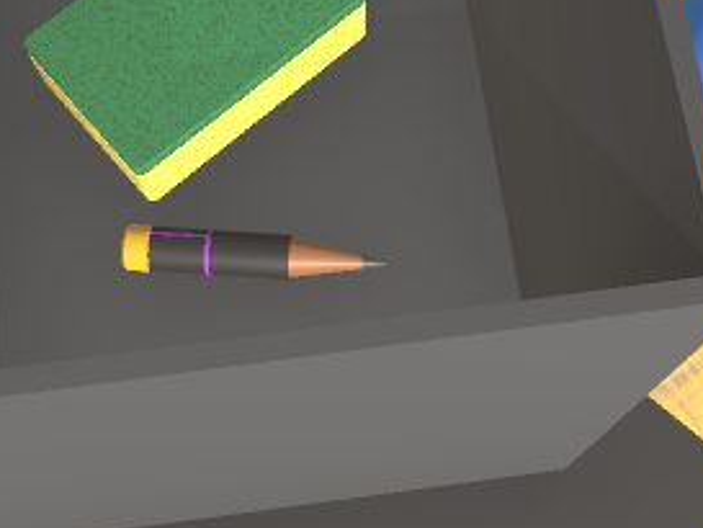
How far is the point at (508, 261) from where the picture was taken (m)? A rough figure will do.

~0.44 m

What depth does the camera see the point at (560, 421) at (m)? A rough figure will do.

~0.31 m

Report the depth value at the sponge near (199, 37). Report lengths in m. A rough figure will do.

~0.43 m

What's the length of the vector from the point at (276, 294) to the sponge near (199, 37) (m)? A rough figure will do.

~0.10 m

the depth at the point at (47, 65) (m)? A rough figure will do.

~0.43 m

